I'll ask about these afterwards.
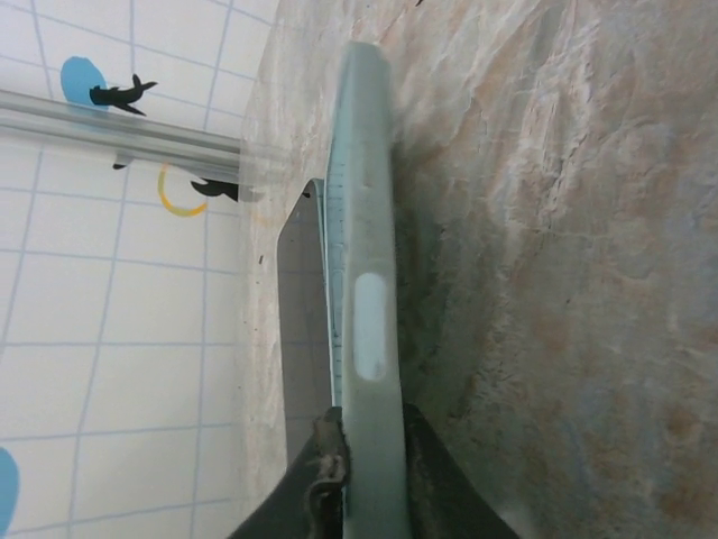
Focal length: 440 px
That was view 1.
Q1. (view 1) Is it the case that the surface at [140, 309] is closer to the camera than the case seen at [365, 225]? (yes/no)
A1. No

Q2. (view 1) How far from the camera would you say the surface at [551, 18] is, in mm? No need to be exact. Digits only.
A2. 93

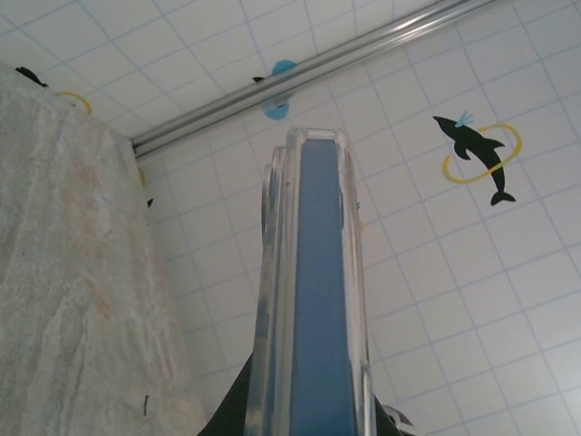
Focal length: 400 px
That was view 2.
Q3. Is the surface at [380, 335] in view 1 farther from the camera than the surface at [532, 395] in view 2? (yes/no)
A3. No

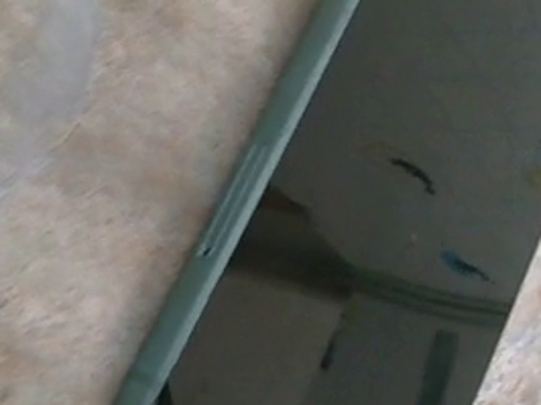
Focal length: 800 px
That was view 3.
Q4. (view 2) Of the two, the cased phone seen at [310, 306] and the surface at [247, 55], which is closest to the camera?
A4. cased phone seen at [310, 306]

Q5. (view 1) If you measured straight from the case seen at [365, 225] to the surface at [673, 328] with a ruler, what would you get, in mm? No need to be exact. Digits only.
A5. 59

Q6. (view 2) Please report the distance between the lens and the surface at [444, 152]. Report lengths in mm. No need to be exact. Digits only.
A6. 673

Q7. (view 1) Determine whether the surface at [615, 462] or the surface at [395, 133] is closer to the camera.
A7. surface at [615, 462]

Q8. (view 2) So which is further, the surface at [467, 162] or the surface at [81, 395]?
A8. surface at [467, 162]

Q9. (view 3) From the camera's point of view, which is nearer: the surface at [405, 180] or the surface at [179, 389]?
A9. surface at [179, 389]

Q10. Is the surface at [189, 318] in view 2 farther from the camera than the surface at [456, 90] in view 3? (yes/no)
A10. Yes

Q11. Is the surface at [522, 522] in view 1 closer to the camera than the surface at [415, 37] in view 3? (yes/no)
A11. Yes

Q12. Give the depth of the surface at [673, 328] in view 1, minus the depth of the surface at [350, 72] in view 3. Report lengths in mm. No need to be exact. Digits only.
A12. -56

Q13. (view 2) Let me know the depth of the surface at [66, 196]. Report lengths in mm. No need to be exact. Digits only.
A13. 492

